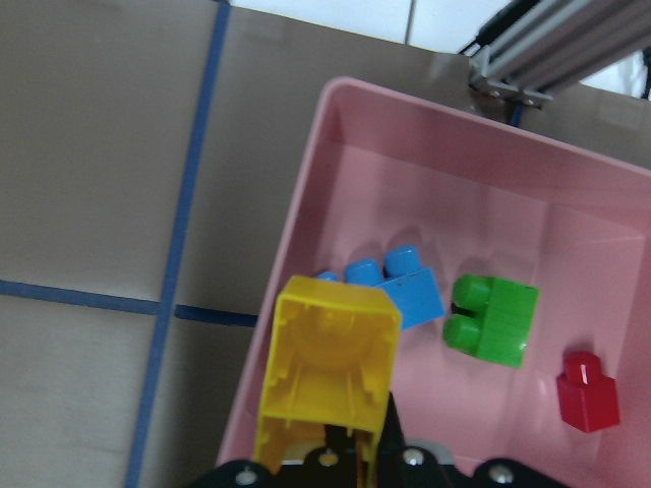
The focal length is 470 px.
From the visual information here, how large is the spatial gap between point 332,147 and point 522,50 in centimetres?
15.0

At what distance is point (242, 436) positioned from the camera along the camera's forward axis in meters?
0.272

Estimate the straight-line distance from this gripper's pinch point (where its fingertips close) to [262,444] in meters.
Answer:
0.040

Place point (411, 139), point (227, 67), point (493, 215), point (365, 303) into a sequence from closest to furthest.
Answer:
point (365, 303), point (411, 139), point (227, 67), point (493, 215)

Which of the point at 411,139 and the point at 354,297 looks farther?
the point at 411,139

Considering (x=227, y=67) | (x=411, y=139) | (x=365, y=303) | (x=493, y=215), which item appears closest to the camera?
(x=365, y=303)

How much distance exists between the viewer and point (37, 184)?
342mm

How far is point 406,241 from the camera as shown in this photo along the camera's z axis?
0.381m

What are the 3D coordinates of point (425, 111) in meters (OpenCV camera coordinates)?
(0.058, -0.081, 0.282)

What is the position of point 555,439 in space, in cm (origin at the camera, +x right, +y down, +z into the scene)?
(19.2, 16.3, 39.6)

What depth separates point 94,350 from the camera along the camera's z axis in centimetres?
34.4

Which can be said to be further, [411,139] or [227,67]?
[227,67]

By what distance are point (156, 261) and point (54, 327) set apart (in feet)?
0.279

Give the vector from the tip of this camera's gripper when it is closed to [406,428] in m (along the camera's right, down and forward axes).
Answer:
(0.050, 0.089, 0.217)

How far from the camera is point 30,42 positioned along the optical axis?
344 millimetres

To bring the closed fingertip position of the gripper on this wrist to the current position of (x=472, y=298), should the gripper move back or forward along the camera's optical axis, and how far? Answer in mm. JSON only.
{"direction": "forward", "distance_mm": 197}

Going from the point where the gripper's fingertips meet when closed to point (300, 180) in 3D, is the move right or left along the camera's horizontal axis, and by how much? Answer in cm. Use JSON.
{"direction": "left", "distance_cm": 2.8}

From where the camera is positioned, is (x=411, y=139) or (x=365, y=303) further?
(x=411, y=139)

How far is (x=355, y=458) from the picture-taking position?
0.115m

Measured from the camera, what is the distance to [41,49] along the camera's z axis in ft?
1.132

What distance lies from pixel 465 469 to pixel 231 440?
215 mm

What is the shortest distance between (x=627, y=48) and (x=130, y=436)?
431 millimetres

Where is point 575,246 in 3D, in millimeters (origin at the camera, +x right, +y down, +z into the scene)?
(211, 0, 403)

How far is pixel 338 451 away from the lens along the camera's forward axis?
11.5 cm

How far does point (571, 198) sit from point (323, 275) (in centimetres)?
20.8

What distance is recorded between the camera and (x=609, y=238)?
1.338ft

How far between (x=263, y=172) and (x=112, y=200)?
114mm
